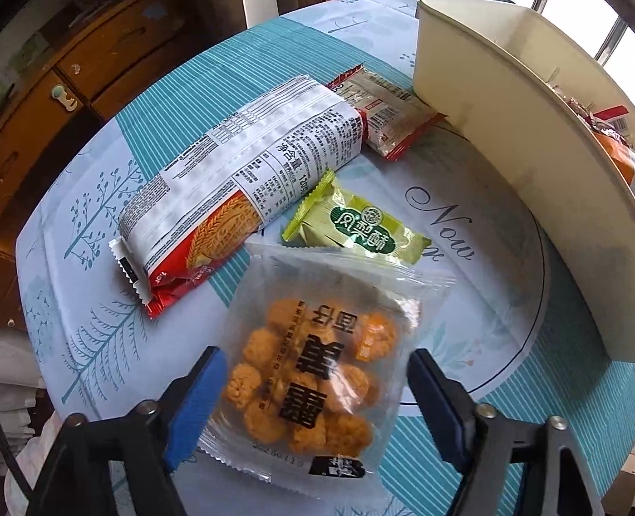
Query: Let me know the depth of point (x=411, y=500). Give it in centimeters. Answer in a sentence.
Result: The z-distance from the camera to point (x=411, y=500) is 11.3 cm.
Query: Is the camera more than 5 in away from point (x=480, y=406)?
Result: No
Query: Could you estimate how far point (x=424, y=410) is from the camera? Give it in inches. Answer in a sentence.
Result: Point (x=424, y=410) has a depth from the camera of 3.2 in.
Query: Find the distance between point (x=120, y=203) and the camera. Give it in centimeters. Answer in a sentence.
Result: From the lens, point (x=120, y=203) is about 18.2 cm away.
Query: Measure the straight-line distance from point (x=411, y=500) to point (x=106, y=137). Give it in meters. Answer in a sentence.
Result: Between point (x=411, y=500) and point (x=106, y=137), the distance is 0.399 m.
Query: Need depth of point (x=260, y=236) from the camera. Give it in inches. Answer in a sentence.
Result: Measured from the camera, point (x=260, y=236) is 6.5 in away.
